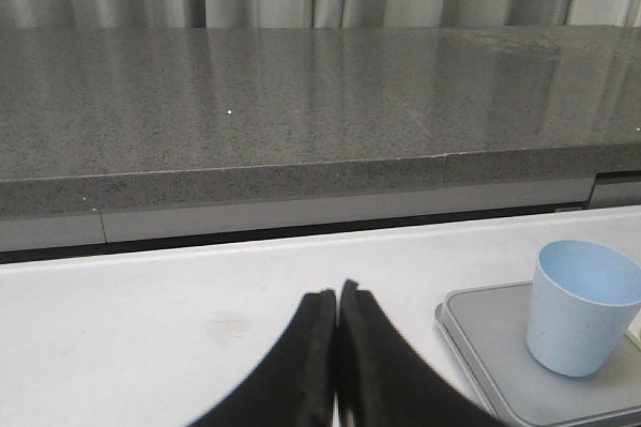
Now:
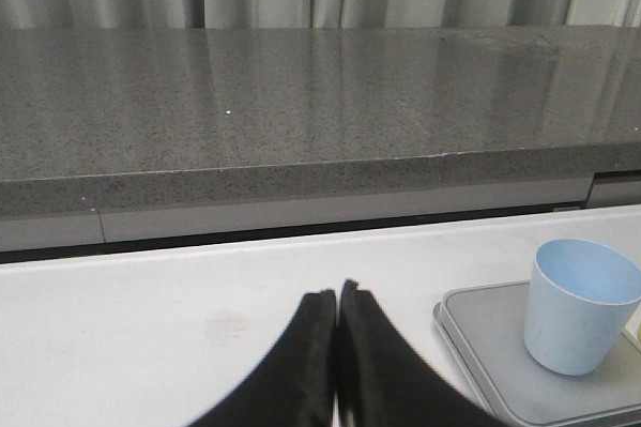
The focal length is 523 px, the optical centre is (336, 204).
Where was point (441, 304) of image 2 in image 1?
[443, 305]
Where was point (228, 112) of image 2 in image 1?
[229, 112]
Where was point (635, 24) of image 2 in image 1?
[636, 24]
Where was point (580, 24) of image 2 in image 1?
[581, 24]
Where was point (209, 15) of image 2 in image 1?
[210, 14]
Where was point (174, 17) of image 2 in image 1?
[175, 16]
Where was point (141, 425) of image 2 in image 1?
[143, 426]
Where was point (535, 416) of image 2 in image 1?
[537, 417]
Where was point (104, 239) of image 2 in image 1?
[105, 239]
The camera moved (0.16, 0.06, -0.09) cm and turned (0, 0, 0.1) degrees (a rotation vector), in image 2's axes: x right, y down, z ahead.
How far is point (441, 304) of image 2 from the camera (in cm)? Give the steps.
Match in image 1: (443, 305)
Lens distortion: small
Without the rotation = (443, 305) rotated by (0, 0, -0.1) degrees = (443, 305)
Disparity in x = 443 - 441 = 2 px, too small to triangulate
Depth: about 46.8 cm
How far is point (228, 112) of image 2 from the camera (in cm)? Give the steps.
Match in image 1: (229, 112)
Lens distortion: small
Without the rotation = (229, 112) rotated by (0, 0, -0.1) degrees = (229, 112)
Disparity in x = 229 - 228 = 1 px, too small to triangulate
Depth: about 66.6 cm
